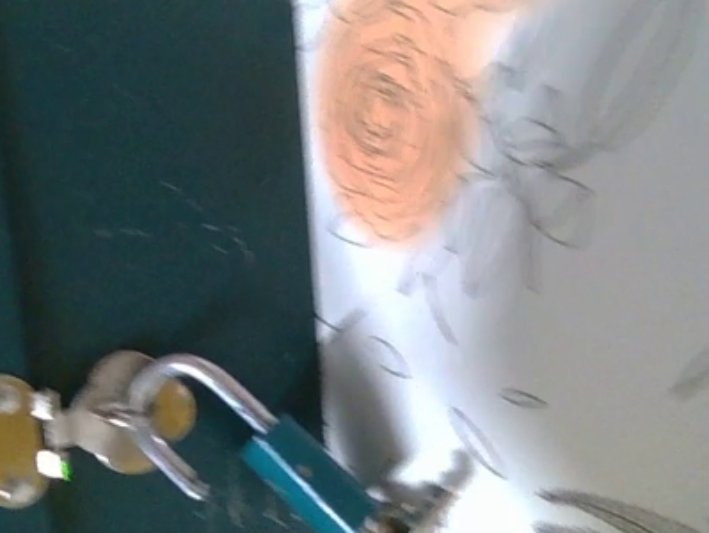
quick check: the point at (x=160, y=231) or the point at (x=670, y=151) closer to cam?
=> point at (x=670, y=151)
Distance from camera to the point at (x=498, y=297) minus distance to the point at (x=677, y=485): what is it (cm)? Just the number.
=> 2.1
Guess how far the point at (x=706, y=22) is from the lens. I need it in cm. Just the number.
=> 7.4
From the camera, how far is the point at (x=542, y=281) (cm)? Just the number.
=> 9.5
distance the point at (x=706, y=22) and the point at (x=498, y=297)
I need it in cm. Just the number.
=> 4.4
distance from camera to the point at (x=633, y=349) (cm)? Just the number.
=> 8.4
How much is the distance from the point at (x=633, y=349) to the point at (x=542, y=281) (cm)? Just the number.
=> 1.6
